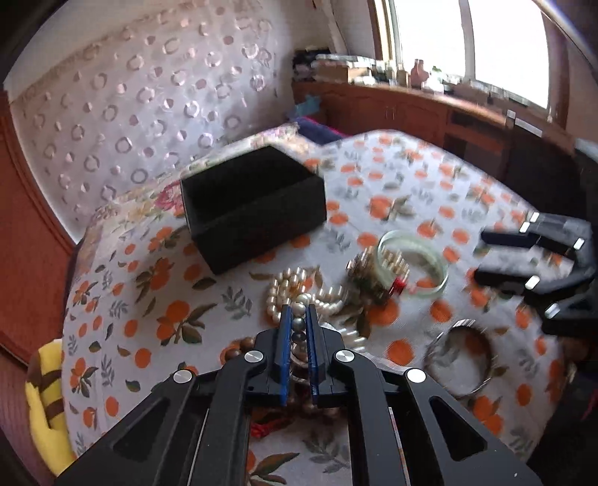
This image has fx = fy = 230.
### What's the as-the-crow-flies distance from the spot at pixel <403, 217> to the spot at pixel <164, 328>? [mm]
268

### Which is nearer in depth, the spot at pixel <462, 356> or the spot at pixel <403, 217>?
spot at pixel <462, 356>

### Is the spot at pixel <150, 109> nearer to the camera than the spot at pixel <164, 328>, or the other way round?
spot at pixel <164, 328>

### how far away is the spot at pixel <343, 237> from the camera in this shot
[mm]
225

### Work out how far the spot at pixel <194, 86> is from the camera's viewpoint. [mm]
1352

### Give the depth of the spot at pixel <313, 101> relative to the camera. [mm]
1588

